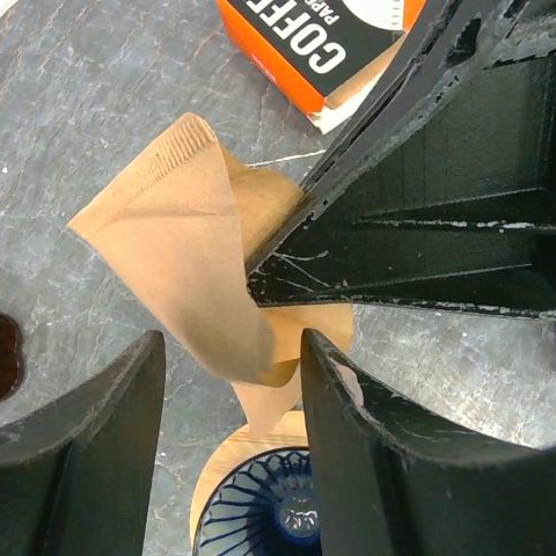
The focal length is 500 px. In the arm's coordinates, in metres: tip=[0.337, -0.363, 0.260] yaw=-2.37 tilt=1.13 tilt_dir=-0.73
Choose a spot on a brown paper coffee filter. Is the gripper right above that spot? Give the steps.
Brown paper coffee filter: at (178, 232)
Going straight down, the gripper lands at: (230, 342)
Offset right in the image ≈ -0.009 m
Offset up in the image ≈ 0.024 m
Image right, in the arm's axes = (cos(yaw), sin(yaw)) = (cos(-2.37), sin(-2.37)) = (-0.717, -0.697)
Image up, in the arm's axes = (-sin(yaw), cos(yaw)) = (0.697, -0.717)
Move = offset right × image right + offset up × image up = -0.009 × (-0.717, -0.697) + 0.024 × (0.697, -0.717) = (0.023, -0.011) m
Goal = tip + move = (0.337, -0.363) + (0.023, -0.011) = (0.360, -0.374) m
Length of the move = √(0.023² + (-0.011)²) = 0.025 m
Lined up (within 0.02 m)? 0.025 ≥ 0.02, so no
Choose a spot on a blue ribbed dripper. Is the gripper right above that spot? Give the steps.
Blue ribbed dripper: at (283, 516)
Going straight down, the gripper lands at: (230, 342)
Offset right in the image ≈ 0.006 m
Offset up in the image ≈ -0.080 m
Image right, in the arm's axes = (cos(yaw), sin(yaw)) = (cos(-2.37), sin(-2.37)) = (-0.717, -0.697)
Image up, in the arm's axes = (-sin(yaw), cos(yaw)) = (0.697, -0.717)
Move = offset right × image right + offset up × image up = 0.006 × (-0.717, -0.697) + (-0.080) × (0.697, -0.717) = (-0.060, 0.053) m
Goal = tip + move = (0.337, -0.363) + (-0.060, 0.053) = (0.277, -0.310) m
Length of the move = √((-0.060)² + 0.053²) = 0.080 m
Lined up (within 0.02 m)? 0.080 ≥ 0.02, so no
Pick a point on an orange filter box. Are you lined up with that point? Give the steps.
Orange filter box: at (329, 41)
Going straight down, the gripper lands at: (230, 342)
Offset right in the image ≈ 0.048 m
Offset up in the image ≈ 0.243 m
Image right, in the arm's axes = (cos(yaw), sin(yaw)) = (cos(-2.37), sin(-2.37)) = (-0.717, -0.697)
Image up, in the arm's axes = (-sin(yaw), cos(yaw)) = (0.697, -0.717)
Move = offset right × image right + offset up × image up = 0.048 × (-0.717, -0.697) + 0.243 × (0.697, -0.717) = (0.135, -0.208) m
Goal = tip + move = (0.337, -0.363) + (0.135, -0.208) = (0.472, -0.571) m
Length of the move = √(0.135² + (-0.208)²) = 0.248 m
Lined up (within 0.02 m)? 0.248 ≥ 0.02, so no
